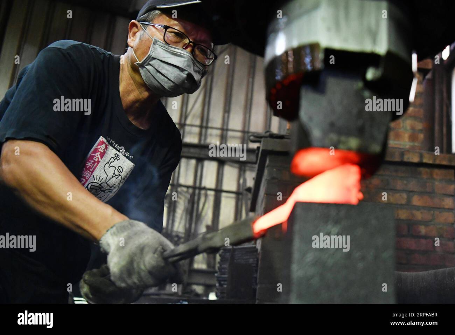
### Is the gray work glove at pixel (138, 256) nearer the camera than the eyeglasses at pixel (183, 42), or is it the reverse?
the gray work glove

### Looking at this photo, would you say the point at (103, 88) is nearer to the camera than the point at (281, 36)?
no

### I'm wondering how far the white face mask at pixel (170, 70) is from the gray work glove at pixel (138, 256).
~0.380 meters

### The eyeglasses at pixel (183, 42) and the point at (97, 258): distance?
~0.472 meters

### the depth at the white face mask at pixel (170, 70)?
~1.121 meters

